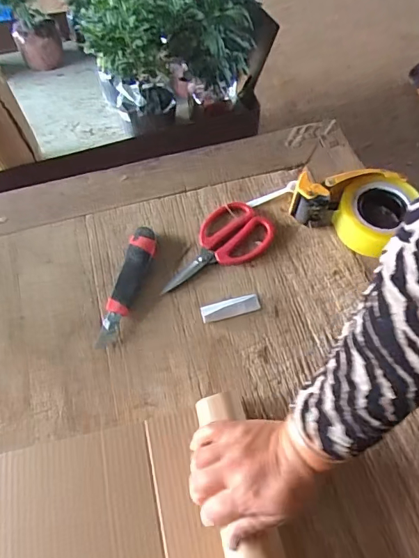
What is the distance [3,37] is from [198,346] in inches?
38.06

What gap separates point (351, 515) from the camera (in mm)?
464

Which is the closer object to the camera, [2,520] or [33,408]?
[2,520]

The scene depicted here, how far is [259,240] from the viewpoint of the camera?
635mm

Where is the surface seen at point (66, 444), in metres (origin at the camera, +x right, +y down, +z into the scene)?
(-0.165, 0.191, 0.502)

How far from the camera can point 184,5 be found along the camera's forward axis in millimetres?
769

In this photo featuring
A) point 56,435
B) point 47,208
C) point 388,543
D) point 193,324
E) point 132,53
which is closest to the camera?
point 388,543

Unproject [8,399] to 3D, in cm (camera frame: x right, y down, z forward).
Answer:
(-24.5, 14.7, 53.0)

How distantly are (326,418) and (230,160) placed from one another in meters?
0.462

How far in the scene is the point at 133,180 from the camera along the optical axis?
0.694 metres

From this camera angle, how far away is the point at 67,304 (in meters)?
0.592

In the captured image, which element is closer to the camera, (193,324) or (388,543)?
(388,543)

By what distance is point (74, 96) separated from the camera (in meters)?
1.098

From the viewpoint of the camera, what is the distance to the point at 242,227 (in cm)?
64.1

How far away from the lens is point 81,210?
668mm

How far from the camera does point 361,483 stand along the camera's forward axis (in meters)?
0.479

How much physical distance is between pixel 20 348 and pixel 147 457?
0.217m

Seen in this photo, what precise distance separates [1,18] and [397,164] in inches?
55.06

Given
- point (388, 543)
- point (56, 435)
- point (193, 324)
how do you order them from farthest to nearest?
point (193, 324) → point (56, 435) → point (388, 543)

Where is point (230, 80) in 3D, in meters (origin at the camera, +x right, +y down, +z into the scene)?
(0.046, -0.431, 0.942)

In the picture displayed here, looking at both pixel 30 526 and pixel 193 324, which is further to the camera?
pixel 193 324

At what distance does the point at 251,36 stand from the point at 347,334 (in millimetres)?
768

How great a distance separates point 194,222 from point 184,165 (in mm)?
118
